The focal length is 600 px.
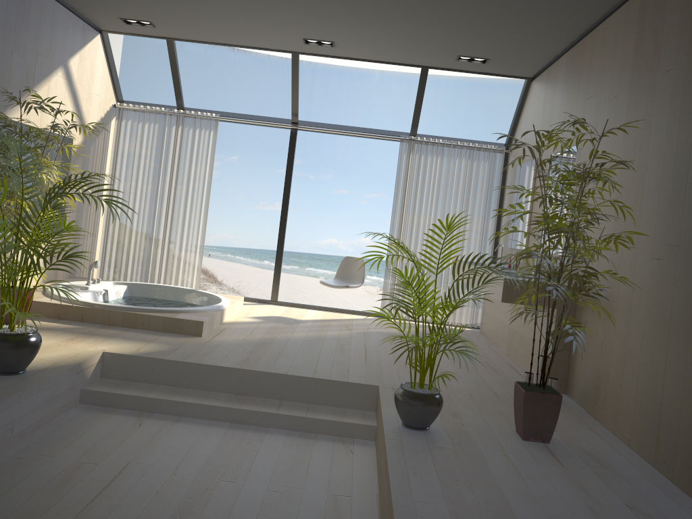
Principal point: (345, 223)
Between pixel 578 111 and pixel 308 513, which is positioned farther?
pixel 578 111

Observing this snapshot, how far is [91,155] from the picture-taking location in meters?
6.45

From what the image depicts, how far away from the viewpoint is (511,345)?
17.4ft

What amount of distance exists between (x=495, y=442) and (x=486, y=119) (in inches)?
572

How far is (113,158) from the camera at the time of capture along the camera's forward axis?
22.6 feet

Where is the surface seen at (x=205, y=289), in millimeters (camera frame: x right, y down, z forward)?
(-3918, 1834, 16635)

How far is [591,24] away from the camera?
456cm

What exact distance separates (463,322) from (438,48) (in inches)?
120

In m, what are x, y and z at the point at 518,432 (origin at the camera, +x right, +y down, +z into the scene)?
(0.93, 1.13, 3.23)

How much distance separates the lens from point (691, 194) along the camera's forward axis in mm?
2937

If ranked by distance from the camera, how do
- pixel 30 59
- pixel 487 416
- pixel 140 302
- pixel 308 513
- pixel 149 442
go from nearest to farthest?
1. pixel 308 513
2. pixel 149 442
3. pixel 487 416
4. pixel 30 59
5. pixel 140 302

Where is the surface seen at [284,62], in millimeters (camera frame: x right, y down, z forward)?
(-1760, -4585, 17025)

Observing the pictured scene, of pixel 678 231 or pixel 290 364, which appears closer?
pixel 678 231

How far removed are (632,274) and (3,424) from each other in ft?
11.2

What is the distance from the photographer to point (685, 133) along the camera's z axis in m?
3.06

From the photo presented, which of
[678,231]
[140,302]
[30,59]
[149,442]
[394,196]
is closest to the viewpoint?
[678,231]

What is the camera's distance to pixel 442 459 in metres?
2.76

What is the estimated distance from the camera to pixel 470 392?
402 centimetres

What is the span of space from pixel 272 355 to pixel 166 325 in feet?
3.17

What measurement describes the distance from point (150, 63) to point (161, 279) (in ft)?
34.2

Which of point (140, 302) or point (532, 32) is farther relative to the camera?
point (140, 302)

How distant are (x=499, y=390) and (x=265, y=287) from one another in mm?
13343

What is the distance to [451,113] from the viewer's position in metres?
16.9
